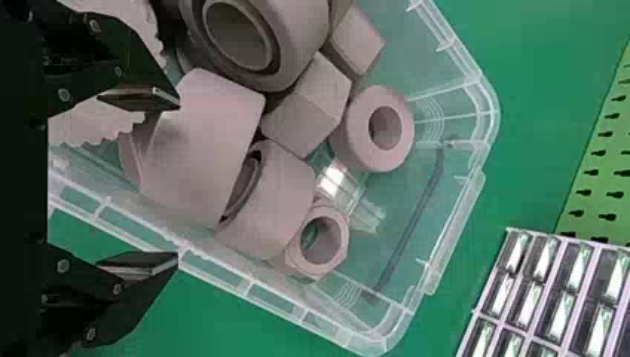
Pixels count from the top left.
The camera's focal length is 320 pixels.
the gray cylinder @ <205, 145> / the surface at <271, 46> distance: 7.9 centimetres
range to the gray cylinder @ <205, 145>: 19.8 centimetres
the surface at <248, 78> vs the surface at <58, 171> closest: the surface at <58, 171>
the surface at <358, 79> distance from the surface at <58, 171>: 24.4 centimetres
the surface at <118, 174> distance from the surface at <236, 33>: 16.4 centimetres
the surface at <358, 79> z-depth: 30.8 centimetres
the surface at <118, 174> distance from lens: 28.1 centimetres
the surface at <236, 33> depth value: 22.7 centimetres
